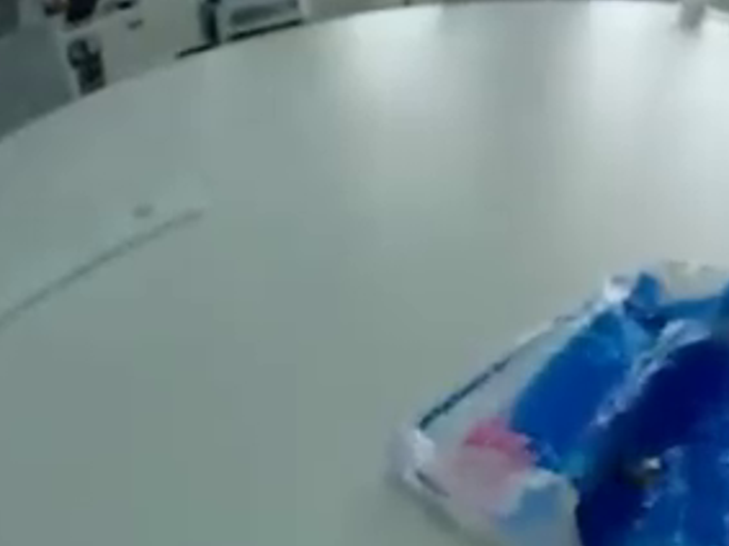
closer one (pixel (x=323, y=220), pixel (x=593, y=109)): pixel (x=323, y=220)
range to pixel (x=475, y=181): 32.1 centimeters
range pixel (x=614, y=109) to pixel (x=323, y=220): 28.5 centimeters
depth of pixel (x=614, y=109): 42.5 centimeters
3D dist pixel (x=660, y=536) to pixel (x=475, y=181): 24.0 centimeters
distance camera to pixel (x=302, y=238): 29.0 centimeters
